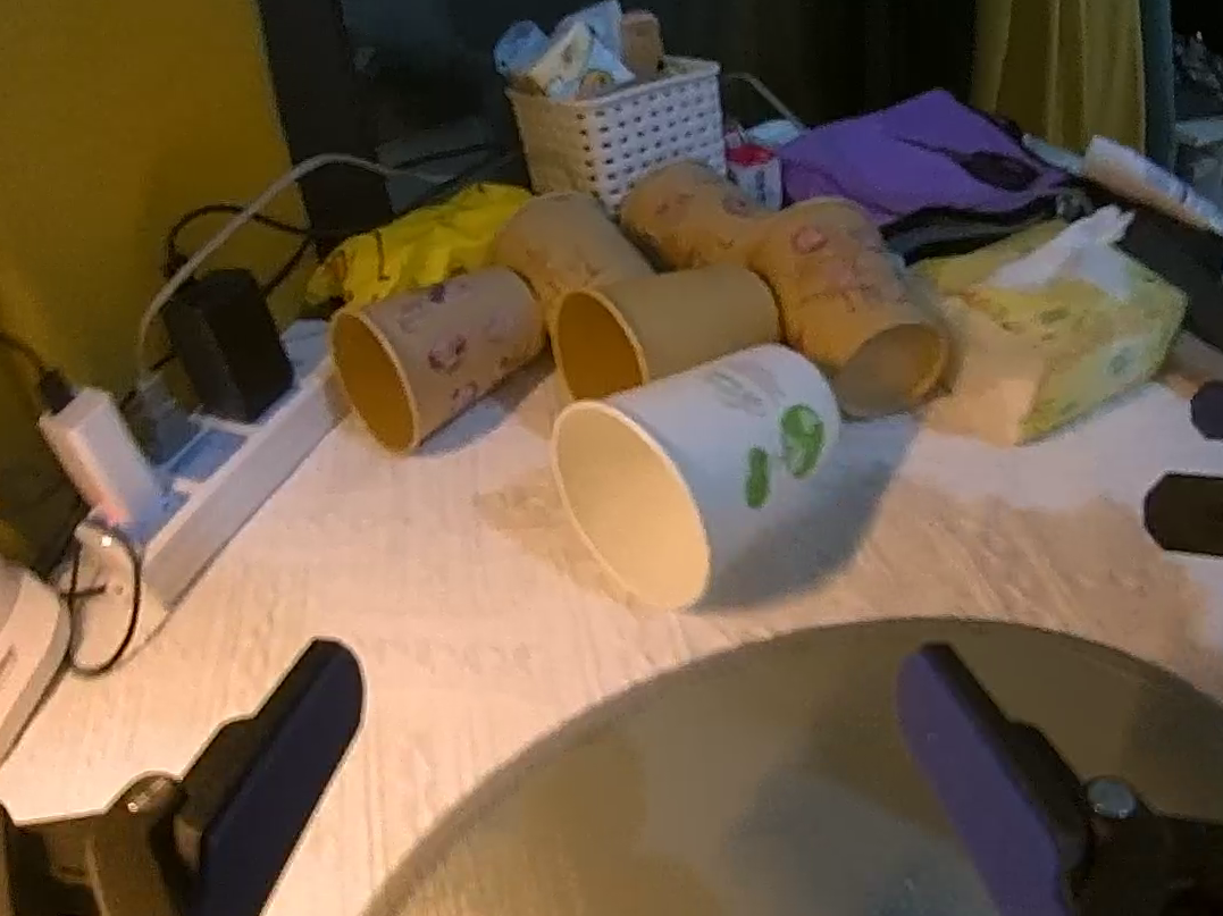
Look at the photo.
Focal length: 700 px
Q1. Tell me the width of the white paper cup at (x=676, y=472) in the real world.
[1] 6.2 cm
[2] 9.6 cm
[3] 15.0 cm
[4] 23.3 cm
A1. 1

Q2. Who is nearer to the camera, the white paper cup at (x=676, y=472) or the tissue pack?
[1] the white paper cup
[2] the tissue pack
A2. 1

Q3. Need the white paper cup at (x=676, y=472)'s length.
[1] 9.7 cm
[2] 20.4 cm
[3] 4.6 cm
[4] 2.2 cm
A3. 1

